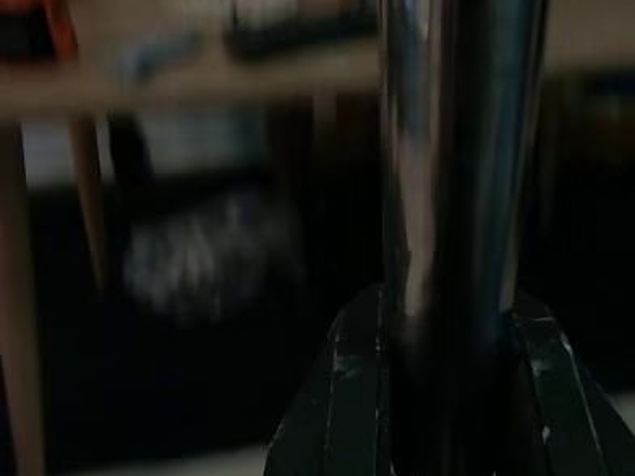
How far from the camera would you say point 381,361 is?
7.9 centimetres

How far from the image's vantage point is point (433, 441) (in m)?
0.084

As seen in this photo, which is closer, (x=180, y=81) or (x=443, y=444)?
(x=443, y=444)

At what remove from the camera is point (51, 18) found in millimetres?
702

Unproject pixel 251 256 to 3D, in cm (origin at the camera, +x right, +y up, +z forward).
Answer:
(-12.7, -3.7, 133.2)

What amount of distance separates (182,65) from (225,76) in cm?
6.0

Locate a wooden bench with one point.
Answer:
(616, 18)

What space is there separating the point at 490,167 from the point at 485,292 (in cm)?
1.6

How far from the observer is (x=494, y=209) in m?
0.071

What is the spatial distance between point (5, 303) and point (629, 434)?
0.878 meters

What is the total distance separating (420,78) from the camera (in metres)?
0.068

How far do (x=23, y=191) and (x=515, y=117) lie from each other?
2.717ft

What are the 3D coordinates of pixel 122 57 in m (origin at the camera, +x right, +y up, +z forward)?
(-0.195, 0.183, 0.685)

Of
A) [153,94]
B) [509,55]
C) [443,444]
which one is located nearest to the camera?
[509,55]

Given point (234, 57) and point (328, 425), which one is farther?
point (234, 57)

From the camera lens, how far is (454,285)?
0.076 metres

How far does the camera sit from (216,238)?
1.341 m

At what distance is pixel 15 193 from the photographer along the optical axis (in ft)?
2.600
